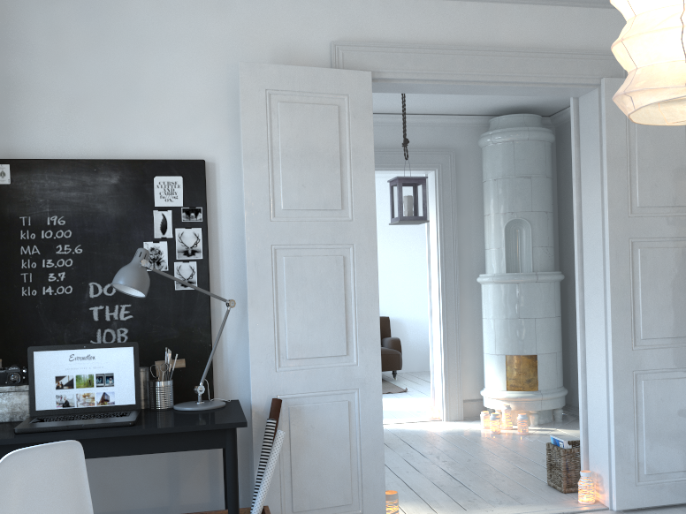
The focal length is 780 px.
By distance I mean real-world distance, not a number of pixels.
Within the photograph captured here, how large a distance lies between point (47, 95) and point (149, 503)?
1982mm

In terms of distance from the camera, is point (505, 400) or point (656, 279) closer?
point (656, 279)

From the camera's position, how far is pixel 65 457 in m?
2.52

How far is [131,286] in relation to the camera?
3242mm

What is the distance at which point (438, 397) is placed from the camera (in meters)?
7.24

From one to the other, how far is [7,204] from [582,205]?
302 centimetres

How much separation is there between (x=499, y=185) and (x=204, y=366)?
12.8 feet

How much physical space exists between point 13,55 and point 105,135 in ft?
1.75

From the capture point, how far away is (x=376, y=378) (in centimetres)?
390

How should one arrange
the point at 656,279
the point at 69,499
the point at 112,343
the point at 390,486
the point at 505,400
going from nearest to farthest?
the point at 69,499, the point at 112,343, the point at 656,279, the point at 390,486, the point at 505,400

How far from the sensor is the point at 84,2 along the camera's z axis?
12.5 ft

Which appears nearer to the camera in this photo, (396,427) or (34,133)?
(34,133)

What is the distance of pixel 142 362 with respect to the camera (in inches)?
146

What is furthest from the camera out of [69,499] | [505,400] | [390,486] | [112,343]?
[505,400]

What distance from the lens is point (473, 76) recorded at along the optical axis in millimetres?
4106

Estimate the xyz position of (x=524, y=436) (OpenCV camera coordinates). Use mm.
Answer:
(1481, 1466, 6268)

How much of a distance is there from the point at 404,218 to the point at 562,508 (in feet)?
7.22

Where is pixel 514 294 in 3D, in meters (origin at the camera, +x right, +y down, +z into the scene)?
(1.49, 0.32, 6.72)

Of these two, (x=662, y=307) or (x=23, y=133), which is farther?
(x=662, y=307)

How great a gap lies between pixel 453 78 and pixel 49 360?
7.83ft

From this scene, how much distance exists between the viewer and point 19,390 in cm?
331

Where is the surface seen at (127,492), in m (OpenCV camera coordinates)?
(-1.03, 1.12, 3.73)

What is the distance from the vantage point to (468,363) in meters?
7.23
